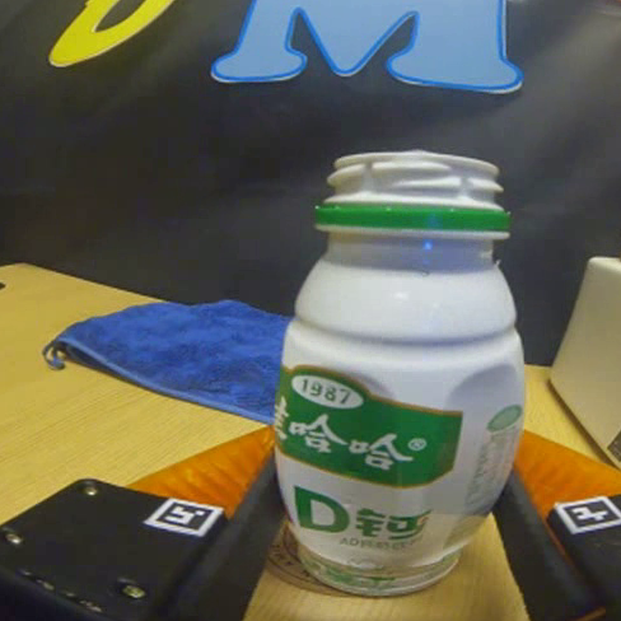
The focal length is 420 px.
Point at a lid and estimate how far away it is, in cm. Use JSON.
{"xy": [404, 191], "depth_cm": 8.5}
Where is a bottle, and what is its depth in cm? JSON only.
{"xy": [397, 414], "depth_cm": 8.1}
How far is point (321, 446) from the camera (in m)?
0.089
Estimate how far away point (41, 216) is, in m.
0.606
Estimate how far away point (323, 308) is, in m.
0.088
